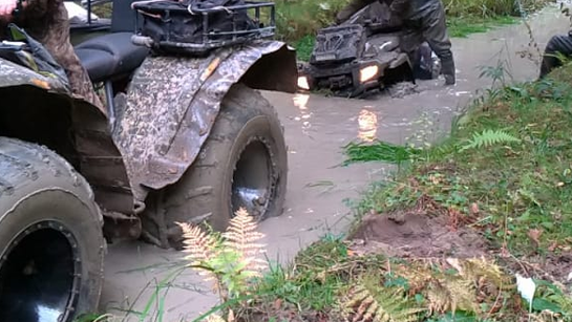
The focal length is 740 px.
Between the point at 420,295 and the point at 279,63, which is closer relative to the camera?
the point at 420,295

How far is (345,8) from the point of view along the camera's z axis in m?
10.2

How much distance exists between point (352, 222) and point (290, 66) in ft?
4.46

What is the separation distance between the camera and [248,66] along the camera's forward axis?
487 centimetres

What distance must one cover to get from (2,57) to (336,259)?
174 cm

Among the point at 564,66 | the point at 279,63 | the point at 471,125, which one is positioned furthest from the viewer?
the point at 564,66

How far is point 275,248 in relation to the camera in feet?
15.7

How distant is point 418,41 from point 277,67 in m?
4.88

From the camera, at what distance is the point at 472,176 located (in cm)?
494

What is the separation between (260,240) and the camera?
4830 millimetres

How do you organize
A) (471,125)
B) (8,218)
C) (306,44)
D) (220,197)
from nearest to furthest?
1. (8,218)
2. (220,197)
3. (471,125)
4. (306,44)

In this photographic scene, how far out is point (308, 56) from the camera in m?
11.6

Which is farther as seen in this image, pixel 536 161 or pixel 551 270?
pixel 536 161

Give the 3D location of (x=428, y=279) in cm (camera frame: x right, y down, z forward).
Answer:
(60, 49, 311)

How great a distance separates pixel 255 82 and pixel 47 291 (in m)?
2.46

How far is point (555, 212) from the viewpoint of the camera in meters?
4.26

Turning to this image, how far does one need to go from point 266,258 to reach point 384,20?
6.49 m

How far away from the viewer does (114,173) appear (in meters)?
3.98

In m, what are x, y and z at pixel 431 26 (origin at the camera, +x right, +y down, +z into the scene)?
(1.95, -1.79, 9.67)

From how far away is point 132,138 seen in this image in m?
4.51

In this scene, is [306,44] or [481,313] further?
[306,44]

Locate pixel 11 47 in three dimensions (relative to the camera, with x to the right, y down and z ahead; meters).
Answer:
(-1.16, -0.48, 3.18)

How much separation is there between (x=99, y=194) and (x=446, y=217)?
1.91 metres
